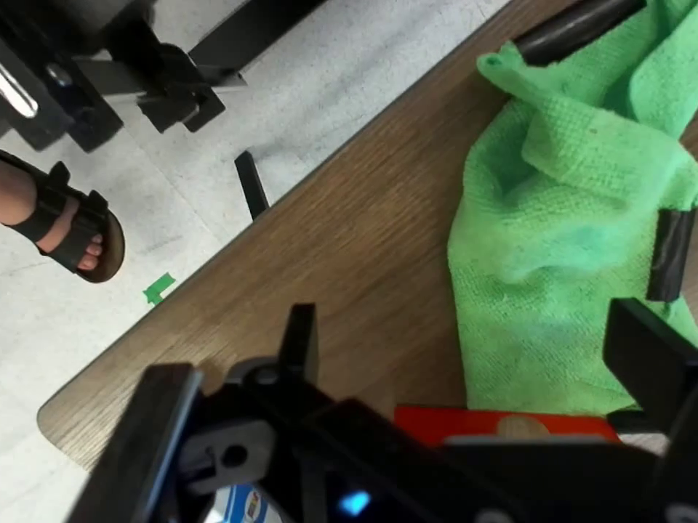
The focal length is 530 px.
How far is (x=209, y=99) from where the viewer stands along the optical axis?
290 mm

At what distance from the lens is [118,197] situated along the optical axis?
1.05 metres

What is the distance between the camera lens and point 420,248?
0.868 ft

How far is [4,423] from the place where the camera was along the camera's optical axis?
1.24 meters

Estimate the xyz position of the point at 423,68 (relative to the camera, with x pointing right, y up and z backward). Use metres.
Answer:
(0.130, 0.336, -0.923)

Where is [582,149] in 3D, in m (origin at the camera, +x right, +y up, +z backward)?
(0.087, 0.042, -0.195)

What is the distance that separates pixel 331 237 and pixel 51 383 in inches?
45.88

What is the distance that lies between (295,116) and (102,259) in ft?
1.33

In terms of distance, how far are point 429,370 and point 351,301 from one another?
0.06 metres

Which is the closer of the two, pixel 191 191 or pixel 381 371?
pixel 381 371

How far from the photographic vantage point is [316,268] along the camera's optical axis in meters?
0.27

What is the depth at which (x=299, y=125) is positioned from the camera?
0.97 m

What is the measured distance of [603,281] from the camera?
251mm

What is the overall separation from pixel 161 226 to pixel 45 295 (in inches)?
11.74

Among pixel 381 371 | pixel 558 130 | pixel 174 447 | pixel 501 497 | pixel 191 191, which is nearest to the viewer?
pixel 501 497

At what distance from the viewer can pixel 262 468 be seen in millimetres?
116

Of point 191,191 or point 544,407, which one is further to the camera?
point 191,191

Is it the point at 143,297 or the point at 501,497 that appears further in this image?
the point at 143,297

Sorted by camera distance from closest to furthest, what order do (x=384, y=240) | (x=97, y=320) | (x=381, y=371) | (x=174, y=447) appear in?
(x=174, y=447)
(x=384, y=240)
(x=381, y=371)
(x=97, y=320)

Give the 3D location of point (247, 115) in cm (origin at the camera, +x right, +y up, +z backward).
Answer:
(-18.3, 26.4, -97.7)

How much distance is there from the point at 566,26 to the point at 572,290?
0.12 m

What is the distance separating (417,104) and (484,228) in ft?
0.21

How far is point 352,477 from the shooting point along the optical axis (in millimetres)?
84
